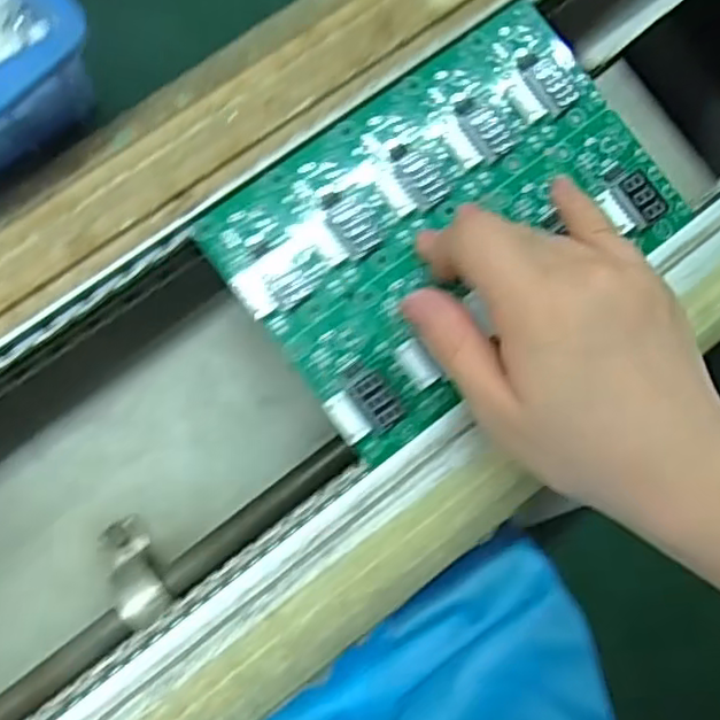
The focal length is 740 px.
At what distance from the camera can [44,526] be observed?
0.385 meters

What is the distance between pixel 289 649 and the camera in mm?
283

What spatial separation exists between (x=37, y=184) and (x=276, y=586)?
0.597ft

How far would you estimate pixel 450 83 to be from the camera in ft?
1.073

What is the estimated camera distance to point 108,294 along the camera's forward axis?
306 millimetres

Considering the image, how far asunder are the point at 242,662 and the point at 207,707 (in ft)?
0.067

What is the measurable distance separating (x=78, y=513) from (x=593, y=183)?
304mm

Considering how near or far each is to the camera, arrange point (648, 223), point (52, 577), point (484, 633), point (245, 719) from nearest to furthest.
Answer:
1. point (245, 719)
2. point (648, 223)
3. point (52, 577)
4. point (484, 633)

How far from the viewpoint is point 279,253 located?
0.309m

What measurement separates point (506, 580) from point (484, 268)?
29.7cm

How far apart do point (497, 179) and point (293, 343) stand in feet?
0.375

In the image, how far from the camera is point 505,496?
301 millimetres

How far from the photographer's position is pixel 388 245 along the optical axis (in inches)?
12.35

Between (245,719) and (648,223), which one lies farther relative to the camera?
(648,223)

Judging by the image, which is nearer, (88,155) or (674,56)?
(88,155)

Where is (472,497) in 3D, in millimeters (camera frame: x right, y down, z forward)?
(45, 56, 299)

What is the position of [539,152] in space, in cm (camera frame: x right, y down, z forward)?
(7.9, -9.2, 32.8)

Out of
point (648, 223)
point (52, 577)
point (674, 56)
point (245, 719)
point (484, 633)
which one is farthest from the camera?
point (674, 56)

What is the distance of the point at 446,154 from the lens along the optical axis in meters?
0.323

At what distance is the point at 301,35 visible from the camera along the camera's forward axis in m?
0.311

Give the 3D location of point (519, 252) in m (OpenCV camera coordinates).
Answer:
(0.054, -0.036, 0.251)

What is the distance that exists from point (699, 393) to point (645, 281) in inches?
1.66

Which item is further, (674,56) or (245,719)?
(674,56)
